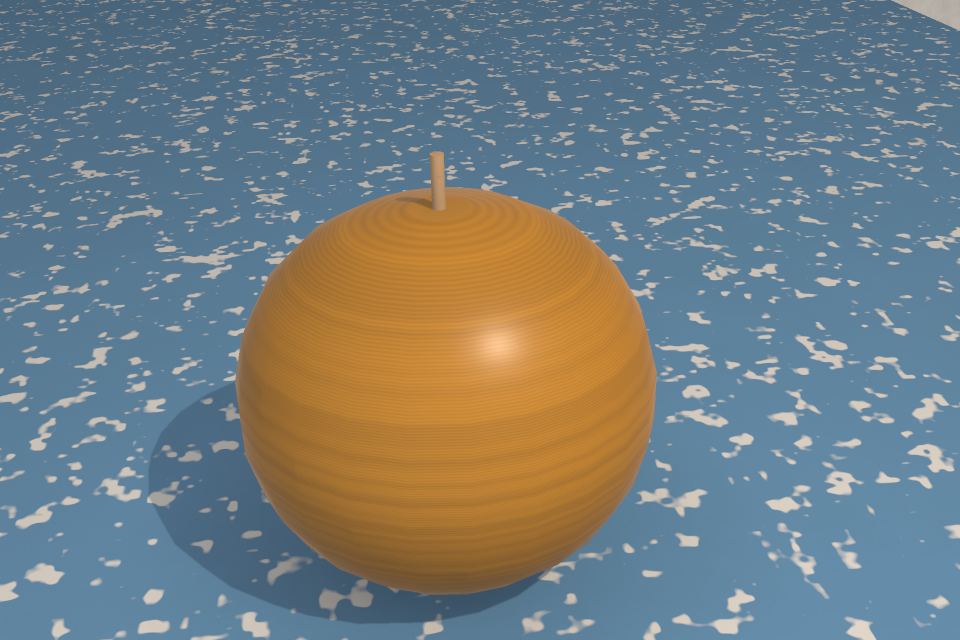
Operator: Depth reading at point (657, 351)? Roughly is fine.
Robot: 30 cm
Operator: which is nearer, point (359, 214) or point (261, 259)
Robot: point (359, 214)
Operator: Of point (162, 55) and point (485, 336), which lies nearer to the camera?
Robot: point (485, 336)
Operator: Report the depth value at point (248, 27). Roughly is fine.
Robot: 68 cm
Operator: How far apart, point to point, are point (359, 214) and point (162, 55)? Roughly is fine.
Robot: 46 cm
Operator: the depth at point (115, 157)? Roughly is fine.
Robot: 46 cm
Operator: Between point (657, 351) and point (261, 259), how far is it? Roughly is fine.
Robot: 14 cm
